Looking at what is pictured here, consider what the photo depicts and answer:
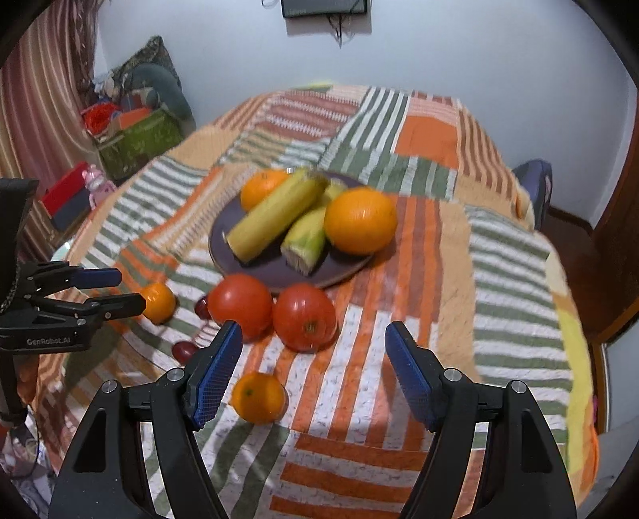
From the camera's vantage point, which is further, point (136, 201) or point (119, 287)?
point (136, 201)

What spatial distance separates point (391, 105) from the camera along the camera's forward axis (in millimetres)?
448

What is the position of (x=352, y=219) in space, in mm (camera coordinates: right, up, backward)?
(32, 36, -192)

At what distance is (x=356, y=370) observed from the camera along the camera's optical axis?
15.5 cm

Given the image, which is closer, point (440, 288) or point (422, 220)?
point (440, 288)

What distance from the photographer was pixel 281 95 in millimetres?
465

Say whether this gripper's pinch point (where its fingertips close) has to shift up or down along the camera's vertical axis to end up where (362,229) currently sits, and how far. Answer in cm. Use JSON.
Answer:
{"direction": "up", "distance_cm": 6.4}

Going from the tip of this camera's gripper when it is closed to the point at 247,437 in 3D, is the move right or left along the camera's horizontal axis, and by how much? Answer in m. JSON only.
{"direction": "left", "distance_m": 0.043}

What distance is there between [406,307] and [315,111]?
436 mm

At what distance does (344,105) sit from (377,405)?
53.8 cm

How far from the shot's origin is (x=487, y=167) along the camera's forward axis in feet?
1.12

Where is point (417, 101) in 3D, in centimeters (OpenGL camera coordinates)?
(25.4, 39.4, -45.9)

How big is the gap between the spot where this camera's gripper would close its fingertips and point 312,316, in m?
0.03

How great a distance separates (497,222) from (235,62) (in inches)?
57.12

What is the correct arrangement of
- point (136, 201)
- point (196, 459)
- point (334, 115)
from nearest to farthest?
point (196, 459), point (136, 201), point (334, 115)

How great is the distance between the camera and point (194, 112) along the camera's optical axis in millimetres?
1247

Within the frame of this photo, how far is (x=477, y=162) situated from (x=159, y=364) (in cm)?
54.1

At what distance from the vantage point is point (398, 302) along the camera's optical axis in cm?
19.1

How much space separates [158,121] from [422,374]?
5.567ft

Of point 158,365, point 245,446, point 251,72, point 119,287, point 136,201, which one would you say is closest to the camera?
point 245,446

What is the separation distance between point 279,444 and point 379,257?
17.3 cm

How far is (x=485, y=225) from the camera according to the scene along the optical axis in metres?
0.22

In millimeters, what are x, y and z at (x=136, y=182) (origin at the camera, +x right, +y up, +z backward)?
(-310, 145, -337)

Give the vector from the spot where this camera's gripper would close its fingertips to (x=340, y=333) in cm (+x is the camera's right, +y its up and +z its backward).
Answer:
(2.0, -1.5, -5.0)

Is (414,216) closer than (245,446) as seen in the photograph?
No

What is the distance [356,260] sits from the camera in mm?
213

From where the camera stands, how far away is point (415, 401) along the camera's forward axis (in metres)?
0.07
